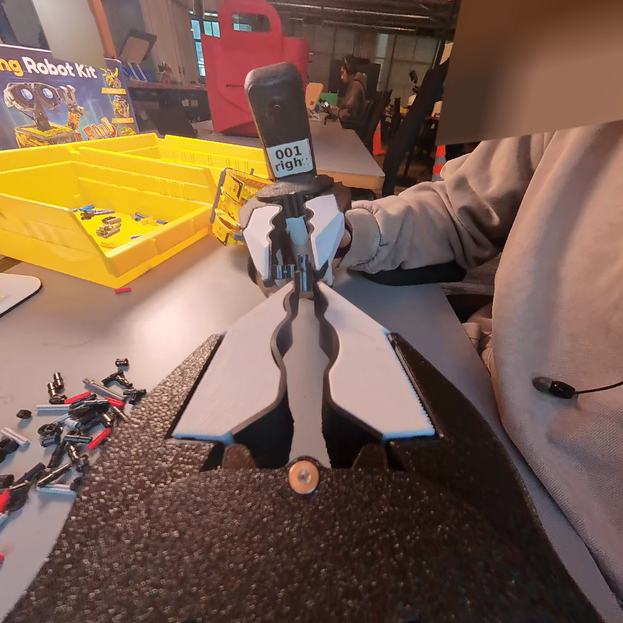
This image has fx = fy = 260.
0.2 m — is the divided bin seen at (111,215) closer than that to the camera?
No.
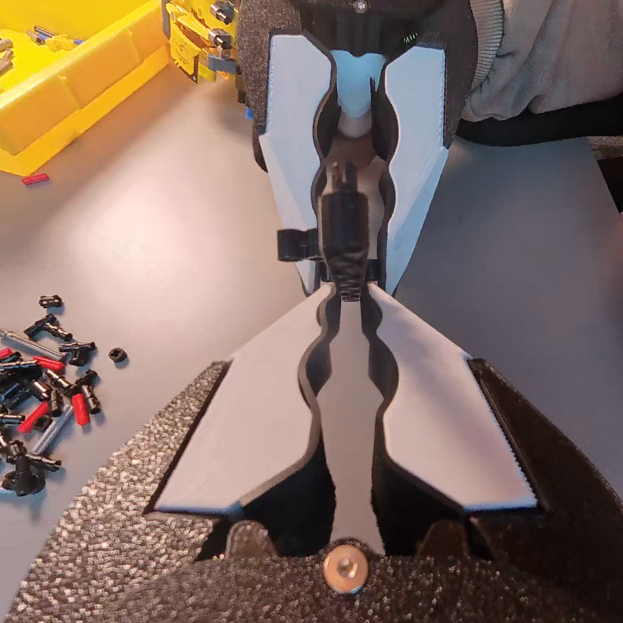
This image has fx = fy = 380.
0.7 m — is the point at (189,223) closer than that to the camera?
Yes.
